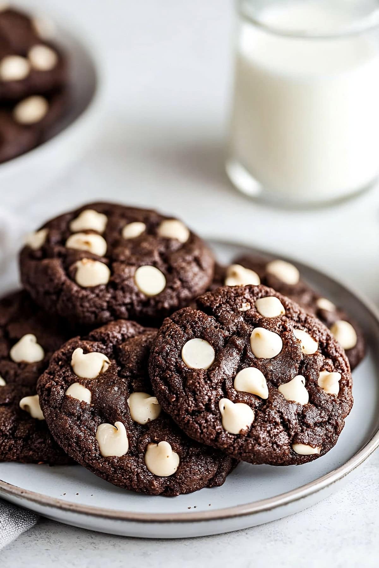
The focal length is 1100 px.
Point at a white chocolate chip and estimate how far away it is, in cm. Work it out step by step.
Location: (87, 243)
Edge pixels: (67, 239), (106, 246)
Span in pixels = sqrt((106 - 67)^2 + (246 - 239)^2) = 40 px
Actual span ≈ 1.5 cm
Depth = focal length * actual span / span in pixels = 1100 * 1.5 / 40 = 41.2 cm
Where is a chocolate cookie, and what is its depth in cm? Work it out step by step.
Location: (253, 377)
Edge pixels: (159, 331), (344, 421)
Span in pixels = sqrt((344 - 159)^2 + (421 - 331)^2) = 206 px
Actual span ≈ 6.9 cm
Depth = focal length * actual span / span in pixels = 1100 * 6.9 / 206 = 36.8 cm
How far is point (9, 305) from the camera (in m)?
0.429
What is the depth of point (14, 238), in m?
0.479
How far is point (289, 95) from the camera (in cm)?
49.3
